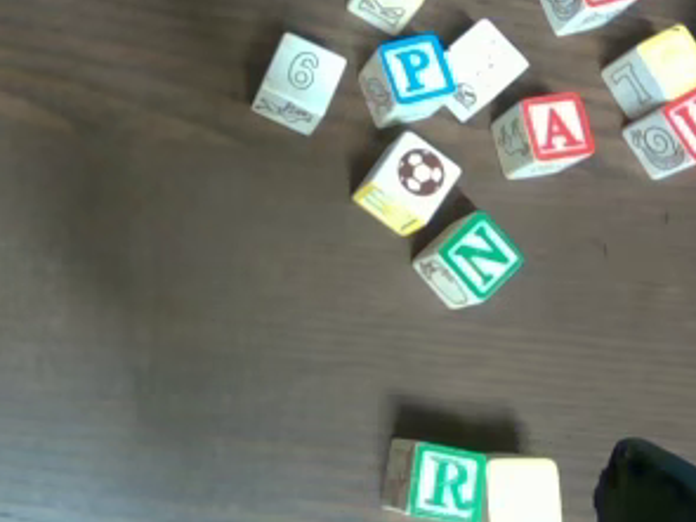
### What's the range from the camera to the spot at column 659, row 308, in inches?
Depth: 15.4 inches.

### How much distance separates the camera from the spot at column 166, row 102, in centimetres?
Somewhere near 34.0 centimetres.

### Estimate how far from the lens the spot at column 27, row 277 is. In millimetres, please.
Approximately 309 millimetres.

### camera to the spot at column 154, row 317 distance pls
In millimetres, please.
Its depth is about 322 millimetres.

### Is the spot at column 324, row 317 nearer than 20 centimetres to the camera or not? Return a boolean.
false

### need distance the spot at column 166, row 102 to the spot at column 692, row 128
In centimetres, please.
I get 24.2 centimetres.

